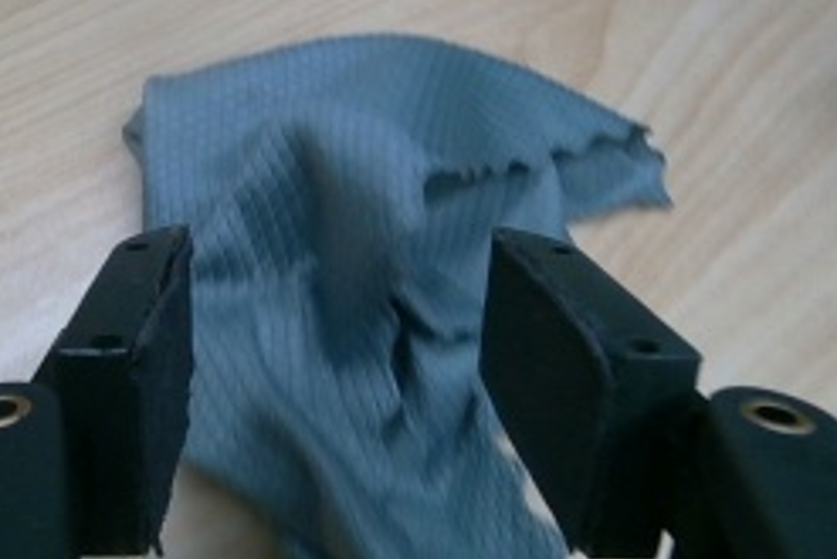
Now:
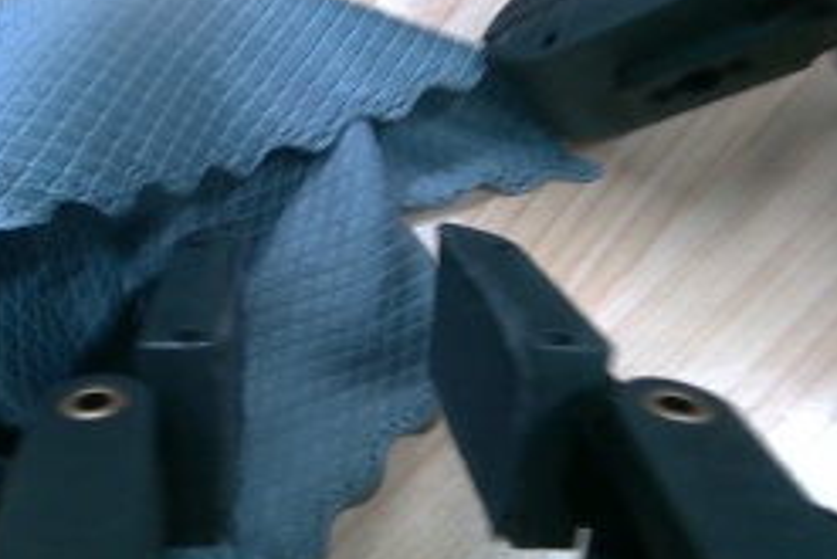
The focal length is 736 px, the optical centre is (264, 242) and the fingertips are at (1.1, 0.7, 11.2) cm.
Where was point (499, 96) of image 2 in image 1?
[631, 148]
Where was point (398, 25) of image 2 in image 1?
[575, 96]
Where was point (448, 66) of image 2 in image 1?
[607, 125]
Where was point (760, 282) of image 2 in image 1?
[785, 289]
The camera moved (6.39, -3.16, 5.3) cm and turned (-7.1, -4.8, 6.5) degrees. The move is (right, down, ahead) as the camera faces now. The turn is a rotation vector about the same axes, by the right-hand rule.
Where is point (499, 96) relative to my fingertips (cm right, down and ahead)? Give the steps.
Same point in image 1: (631, 148)
Lens distortion: small
With the camera's turn undone = (631, 148) rotated by (7.1, 4.8, -6.5) degrees = (704, -2)
Parallax in x = 704 - 499 = 205 px
Pixels from centre = 704 - 264 = 440 px
Depth = (focal length * move right - pixels from centre * move ahead) / parallax = (736 * 6.39 - 440 * 5.3) / 205 = (4703.04 - 2332) / 205 = 2371.04 / 205 = 11.6 cm
Right of the camera = (x - centre x) * depth / focal length = (499 - 264) * 11.6 / 736 = 3.7 cm
Down from the camera = (y - centre y) * depth / focal length = (96 - 242) * 11.6 / 736 = -2.3 cm
Offset = (right, down, depth) - fingertips = (3.7, -2.3, 11.6) - (1.1, 0.7, 11.2) = (2.6, -3.0, 0.4) cm
Between the fingers? no
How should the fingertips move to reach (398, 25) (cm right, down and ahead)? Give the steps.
Same point in image 1: (575, 96)
Lens distortion: small
With the camera's turn undone = (575, 96) rotated by (7.1, 4.8, -6.5) degrees = (638, -51)
Parallax in x = 638 - 398 = 240 px
Pixels from centre = 638 - 264 = 374 px
Depth = (focal length * move right - pixels from centre * move ahead) / parallax = (736 * 6.39 - 374 * 5.3) / 240 = (4703.04 - 1982.2) / 240 = 2720.84 / 240 = 11.3 cm
Right of the camera = (x - centre x) * depth / focal length = (398 - 264) * 11.3 / 736 = 2.1 cm
Down from the camera = (y - centre y) * depth / focal length = (25 - 242) * 11.3 / 736 = -3.3 cm
Offset = (right, down, depth) - fingertips = (2.1, -3.3, 11.3) - (1.1, 0.7, 11.2) = (1.0, -4.0, 0.1) cm
Between the fingers? no
